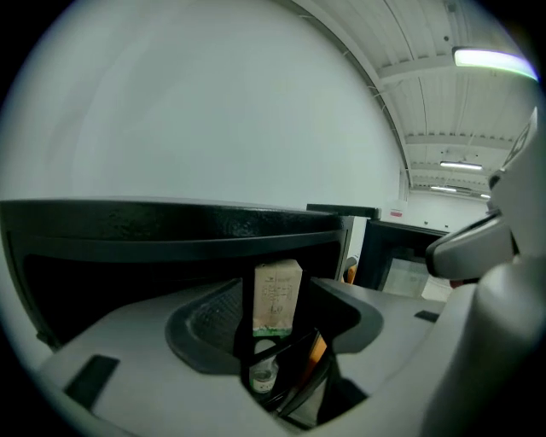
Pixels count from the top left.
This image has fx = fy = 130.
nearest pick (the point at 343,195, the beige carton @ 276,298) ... beige carton @ 276,298
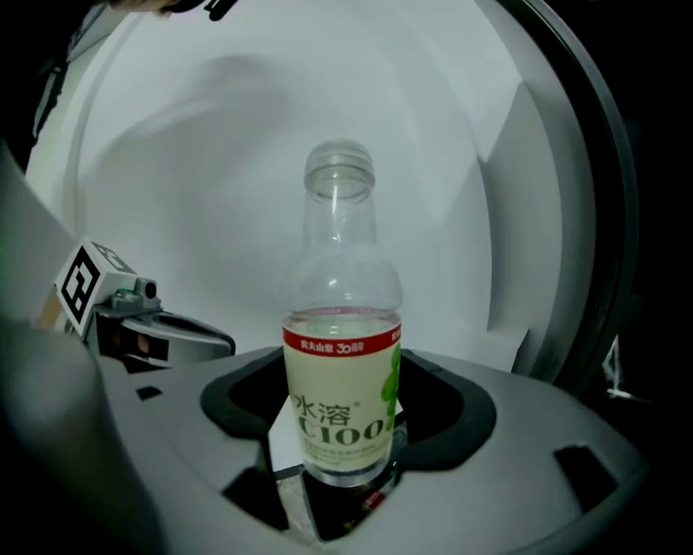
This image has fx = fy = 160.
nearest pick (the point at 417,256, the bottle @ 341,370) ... bottle @ 341,370
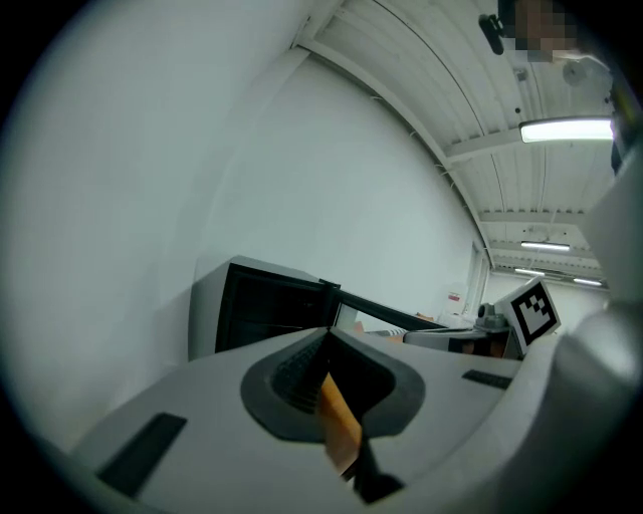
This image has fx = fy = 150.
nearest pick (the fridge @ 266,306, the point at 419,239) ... fridge @ 266,306
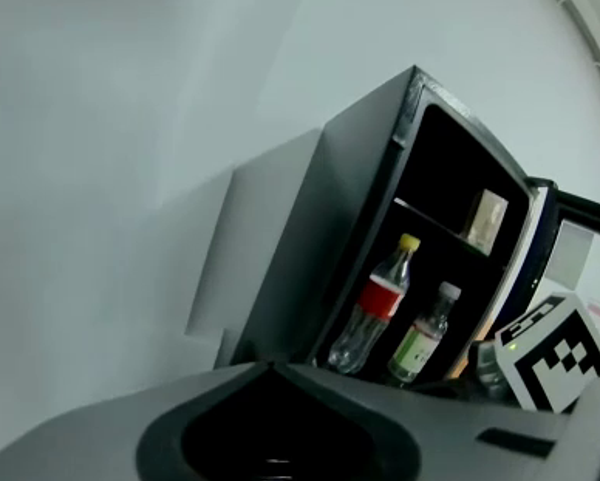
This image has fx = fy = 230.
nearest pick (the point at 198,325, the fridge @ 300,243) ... fridge @ 300,243
